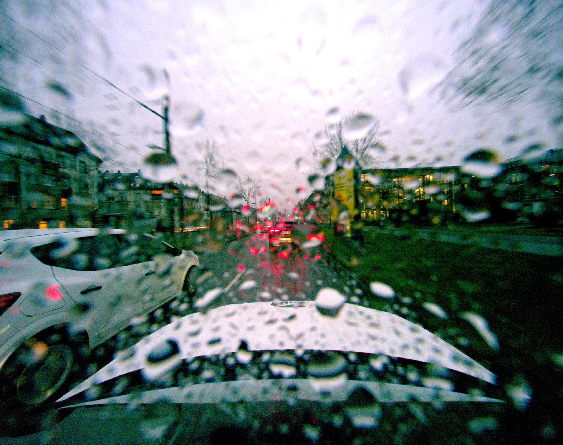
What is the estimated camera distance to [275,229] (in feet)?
34.3

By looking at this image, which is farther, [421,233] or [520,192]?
[520,192]

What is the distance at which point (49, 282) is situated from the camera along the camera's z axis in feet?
6.10

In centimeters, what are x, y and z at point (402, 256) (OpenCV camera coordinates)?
(382, 114, 687)

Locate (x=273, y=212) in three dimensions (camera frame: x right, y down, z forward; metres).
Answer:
(-0.57, -0.44, 10.43)

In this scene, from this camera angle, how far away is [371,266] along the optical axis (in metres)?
5.91

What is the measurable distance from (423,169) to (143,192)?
248 ft

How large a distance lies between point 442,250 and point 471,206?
69.4ft

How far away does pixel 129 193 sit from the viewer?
2243 inches

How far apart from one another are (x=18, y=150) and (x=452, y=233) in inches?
748

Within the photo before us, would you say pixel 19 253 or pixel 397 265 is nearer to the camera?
pixel 19 253

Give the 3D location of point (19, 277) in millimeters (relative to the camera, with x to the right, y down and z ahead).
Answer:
(-2110, 437, 1669)

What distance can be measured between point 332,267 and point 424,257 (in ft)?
9.28

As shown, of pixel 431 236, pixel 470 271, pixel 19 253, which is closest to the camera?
pixel 19 253

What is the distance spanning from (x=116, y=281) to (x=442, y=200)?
2991 cm

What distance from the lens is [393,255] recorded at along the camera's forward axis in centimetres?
739

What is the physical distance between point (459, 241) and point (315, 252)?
6804 mm

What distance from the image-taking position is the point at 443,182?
21.6 m

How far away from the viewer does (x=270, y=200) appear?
5646 centimetres

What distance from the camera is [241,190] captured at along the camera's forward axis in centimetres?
3201

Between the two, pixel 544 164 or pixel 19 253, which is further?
pixel 544 164

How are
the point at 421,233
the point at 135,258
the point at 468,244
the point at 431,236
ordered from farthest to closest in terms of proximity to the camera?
the point at 421,233 > the point at 431,236 > the point at 468,244 > the point at 135,258

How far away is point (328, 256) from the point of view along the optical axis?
8.26 m
